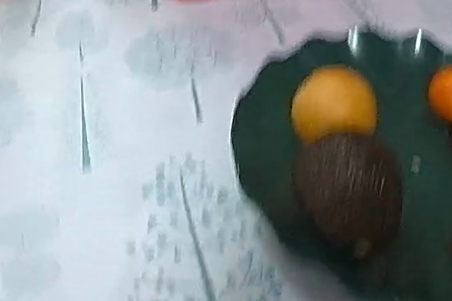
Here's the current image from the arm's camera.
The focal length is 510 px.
Q1. Which word should go in the gap of 'in real life, the green dish at 417,269 is ___ than the avocado', bigger or smaller?
A1. bigger

Q2. Would a gripper entering from the right border of the photo reach the avocado sooner than one entering from the left border?
A2. yes

Q3. Suppose the photo fades out column by column, beginning on the right. Is the avocado gone before the middle of the picture?
A3. yes

